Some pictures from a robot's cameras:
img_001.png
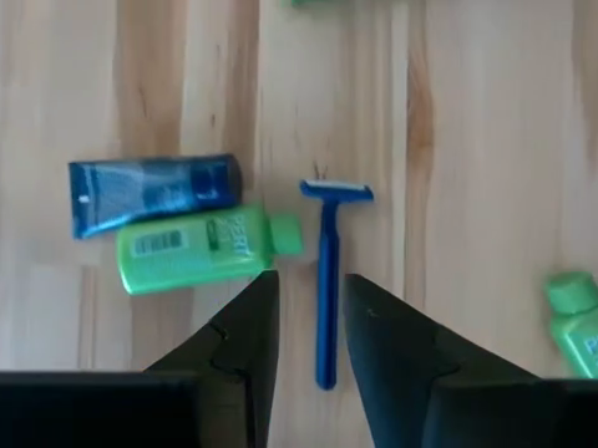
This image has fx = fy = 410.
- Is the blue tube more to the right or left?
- Left
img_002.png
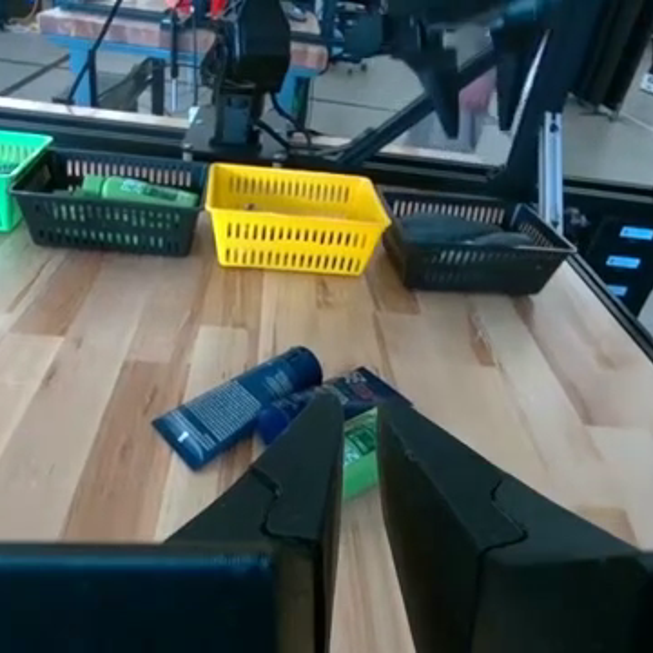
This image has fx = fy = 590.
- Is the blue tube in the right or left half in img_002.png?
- Left
